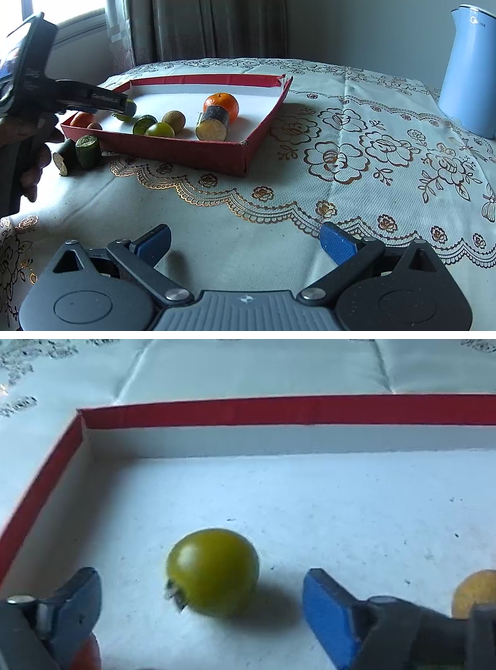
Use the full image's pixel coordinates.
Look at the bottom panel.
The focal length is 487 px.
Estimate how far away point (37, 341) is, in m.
0.493
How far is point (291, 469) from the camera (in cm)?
26.0
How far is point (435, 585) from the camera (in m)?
0.186
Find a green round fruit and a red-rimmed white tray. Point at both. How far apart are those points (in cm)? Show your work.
Green round fruit: pixel (212, 571), depth ≈ 17.5 cm
Red-rimmed white tray: pixel (320, 413), depth ≈ 26.1 cm
Gap in the image plane ≈ 9.0 cm
Depth gap = 26.1 − 17.5 = 8.6 cm
Straight-line distance = √(gap in the image plane² + depth gap²) = √(9.0² + 8.6²) = 12.4 cm
